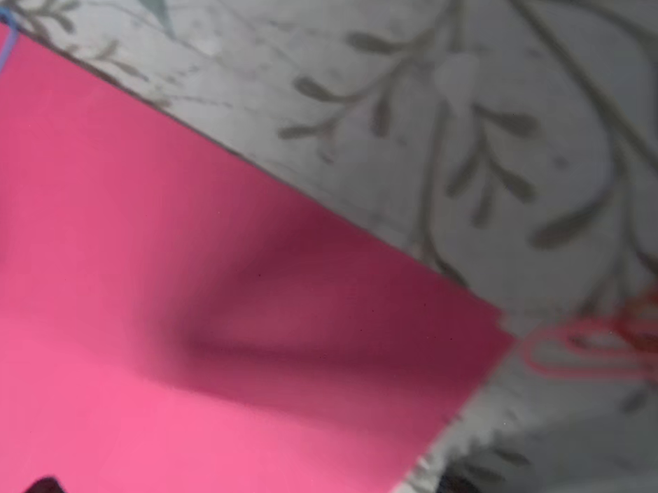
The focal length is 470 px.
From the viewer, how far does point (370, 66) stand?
0.259 feet

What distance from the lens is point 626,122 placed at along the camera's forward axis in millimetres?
74

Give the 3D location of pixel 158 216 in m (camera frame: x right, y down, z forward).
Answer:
(-0.038, -0.006, 0.098)

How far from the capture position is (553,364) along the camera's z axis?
87 millimetres

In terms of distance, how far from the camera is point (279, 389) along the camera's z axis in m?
0.10

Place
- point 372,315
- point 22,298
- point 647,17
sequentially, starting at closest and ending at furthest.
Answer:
point 647,17
point 372,315
point 22,298

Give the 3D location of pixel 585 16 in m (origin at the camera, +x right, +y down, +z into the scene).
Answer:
(0.034, -0.030, 0.071)

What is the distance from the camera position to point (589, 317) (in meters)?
0.08

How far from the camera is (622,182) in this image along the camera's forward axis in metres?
0.08

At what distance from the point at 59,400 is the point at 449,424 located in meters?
0.10

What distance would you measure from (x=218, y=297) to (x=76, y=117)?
0.158 ft

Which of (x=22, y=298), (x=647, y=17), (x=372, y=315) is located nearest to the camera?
(x=647, y=17)

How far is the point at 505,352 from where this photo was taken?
0.290 feet

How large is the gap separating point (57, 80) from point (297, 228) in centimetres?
6.1

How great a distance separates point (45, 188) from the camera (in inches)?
4.07

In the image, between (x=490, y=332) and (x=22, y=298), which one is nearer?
(x=490, y=332)

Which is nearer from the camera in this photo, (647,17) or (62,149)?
(647,17)

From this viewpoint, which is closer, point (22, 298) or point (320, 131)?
point (320, 131)

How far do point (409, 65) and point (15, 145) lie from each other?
0.09 metres

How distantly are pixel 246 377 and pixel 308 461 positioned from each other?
0.073 ft

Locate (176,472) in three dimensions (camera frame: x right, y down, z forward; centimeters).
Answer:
(-4.1, 5.5, 12.0)

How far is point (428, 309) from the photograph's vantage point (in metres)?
0.09

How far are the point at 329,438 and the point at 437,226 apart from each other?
0.05 m
